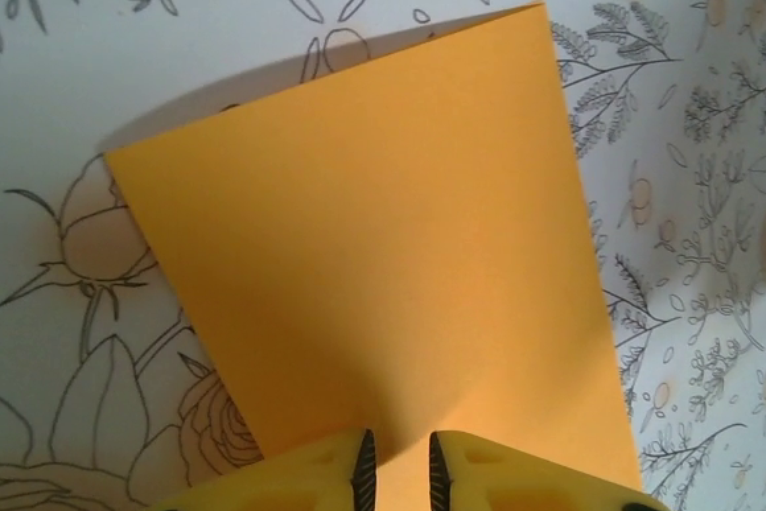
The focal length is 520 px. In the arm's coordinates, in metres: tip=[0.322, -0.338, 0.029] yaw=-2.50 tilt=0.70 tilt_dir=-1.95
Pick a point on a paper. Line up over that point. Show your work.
Paper: at (375, 238)
Where the gripper would land: (374, 434)
Gap right in the image ≈ 0.001 m
Gap up in the image ≈ 0.039 m
Image right, in the arm's axes = (cos(yaw), sin(yaw)) = (cos(-2.50), sin(-2.50)) = (-0.801, -0.598)
Image up, in the arm's axes = (-sin(yaw), cos(yaw)) = (0.598, -0.801)
Move = gap right · image right + gap up · image up = 0.001 · (-0.801, -0.598) + 0.039 · (0.598, -0.801) = (0.023, -0.032) m
Goal = tip + move = (0.322, -0.338) + (0.023, -0.032) = (0.345, -0.370) m
Length of the move = √(0.023² + (-0.032)²) = 0.039 m
Lined up to begin with (within 0.02 m)? 0.039 ≥ 0.02, so no
